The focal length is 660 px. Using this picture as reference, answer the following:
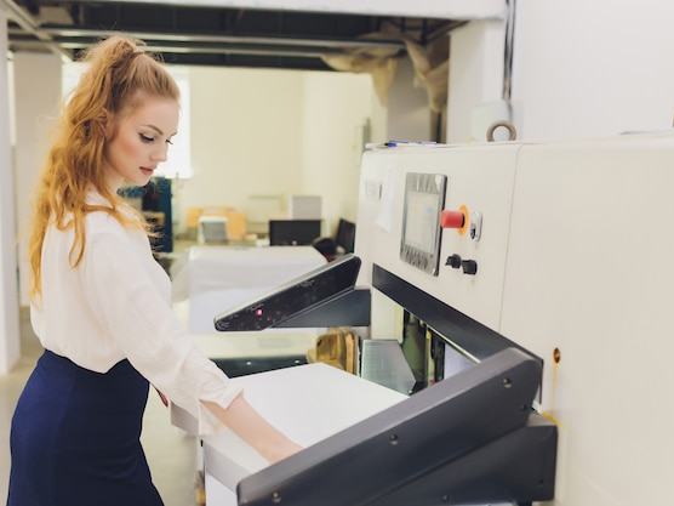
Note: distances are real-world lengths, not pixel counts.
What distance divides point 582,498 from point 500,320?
0.95 feet

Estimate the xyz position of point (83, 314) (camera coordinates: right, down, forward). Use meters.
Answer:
(-0.42, 0.10, 1.09)

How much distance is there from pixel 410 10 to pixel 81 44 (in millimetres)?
2962

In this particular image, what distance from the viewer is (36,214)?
1.16 m

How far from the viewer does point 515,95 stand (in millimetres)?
3549

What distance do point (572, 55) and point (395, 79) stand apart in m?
2.77

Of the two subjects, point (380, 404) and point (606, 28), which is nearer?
point (380, 404)

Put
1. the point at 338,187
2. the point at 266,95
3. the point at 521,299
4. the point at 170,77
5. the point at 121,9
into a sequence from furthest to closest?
1. the point at 266,95
2. the point at 338,187
3. the point at 121,9
4. the point at 170,77
5. the point at 521,299

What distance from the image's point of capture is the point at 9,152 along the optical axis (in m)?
3.86

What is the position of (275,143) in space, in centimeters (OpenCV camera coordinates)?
(-98, -174, 1057)

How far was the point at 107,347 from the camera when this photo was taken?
1.11 meters

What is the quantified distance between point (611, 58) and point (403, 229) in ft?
5.90

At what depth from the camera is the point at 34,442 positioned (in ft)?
3.79

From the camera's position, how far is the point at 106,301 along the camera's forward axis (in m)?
1.02

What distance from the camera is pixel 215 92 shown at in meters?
10.3

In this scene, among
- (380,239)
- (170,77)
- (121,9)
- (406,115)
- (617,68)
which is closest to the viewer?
(170,77)

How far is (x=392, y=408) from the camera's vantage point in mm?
820

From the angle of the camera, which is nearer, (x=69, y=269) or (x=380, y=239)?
(x=69, y=269)

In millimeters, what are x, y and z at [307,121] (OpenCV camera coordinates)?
(-459, -2021, 10211)

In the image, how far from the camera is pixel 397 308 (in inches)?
65.9

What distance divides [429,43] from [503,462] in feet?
14.3

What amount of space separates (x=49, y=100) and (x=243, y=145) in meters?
4.91

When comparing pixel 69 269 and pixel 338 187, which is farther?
pixel 338 187
